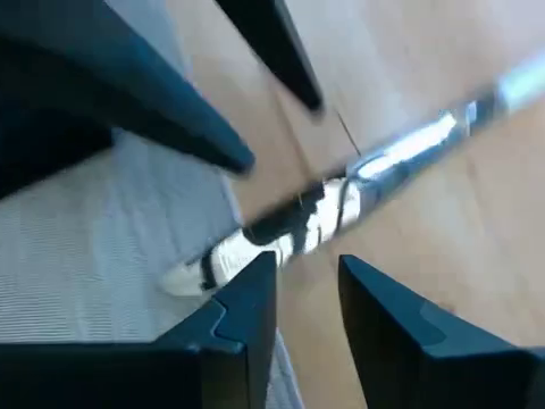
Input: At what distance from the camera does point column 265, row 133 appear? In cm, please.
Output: 15 cm.
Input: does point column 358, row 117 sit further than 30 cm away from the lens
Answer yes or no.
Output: No.
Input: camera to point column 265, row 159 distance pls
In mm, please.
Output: 145 mm.
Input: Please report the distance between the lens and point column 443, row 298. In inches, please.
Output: 5 in.
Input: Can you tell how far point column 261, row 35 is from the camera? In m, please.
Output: 0.09 m.
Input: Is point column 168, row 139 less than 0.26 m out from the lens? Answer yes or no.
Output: Yes.
